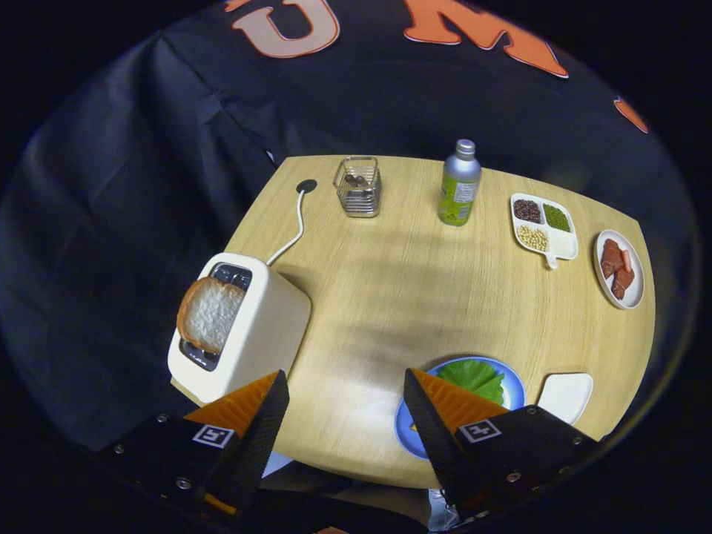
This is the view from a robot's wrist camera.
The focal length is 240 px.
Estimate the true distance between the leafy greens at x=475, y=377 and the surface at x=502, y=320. My estimate is 11.8 centimetres.
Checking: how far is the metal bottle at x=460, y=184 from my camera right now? 33.9 centimetres.
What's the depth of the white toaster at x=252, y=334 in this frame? It's 25.8 centimetres away.
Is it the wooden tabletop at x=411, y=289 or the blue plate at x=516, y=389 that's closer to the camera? That would be the blue plate.
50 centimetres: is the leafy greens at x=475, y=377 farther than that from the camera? No
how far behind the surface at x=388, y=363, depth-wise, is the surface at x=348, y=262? My estimate is 10.7 centimetres.
